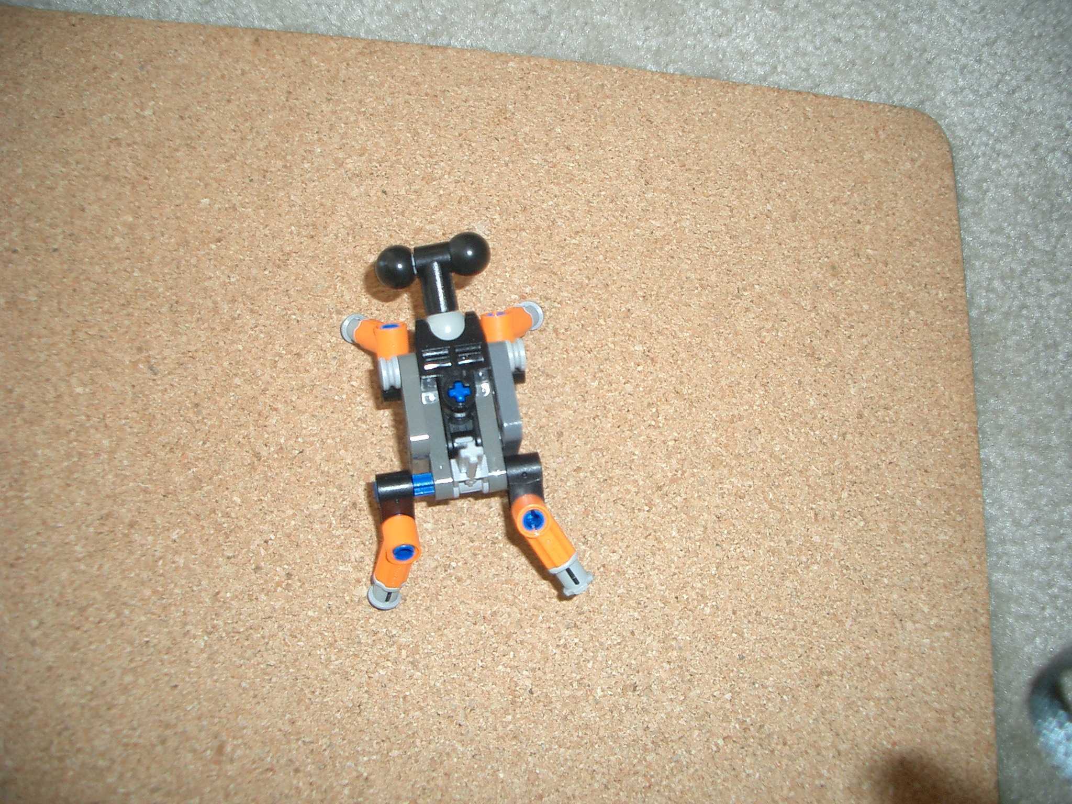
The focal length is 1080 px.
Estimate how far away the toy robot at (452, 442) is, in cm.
24.5
